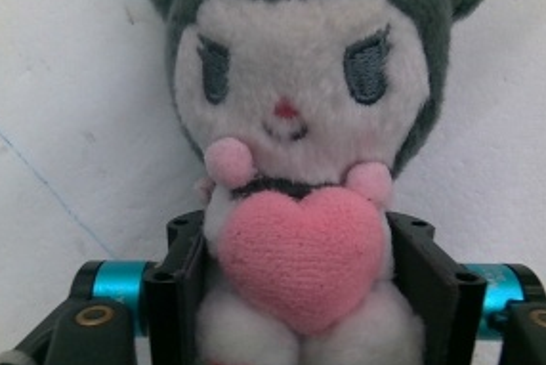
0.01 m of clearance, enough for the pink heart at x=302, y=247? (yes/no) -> no
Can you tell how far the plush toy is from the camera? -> From the viewpoint of this photo, the plush toy is 0.070 m away.
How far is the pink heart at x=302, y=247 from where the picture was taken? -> Relative to the camera, the pink heart at x=302, y=247 sits at a depth of 0.068 m.
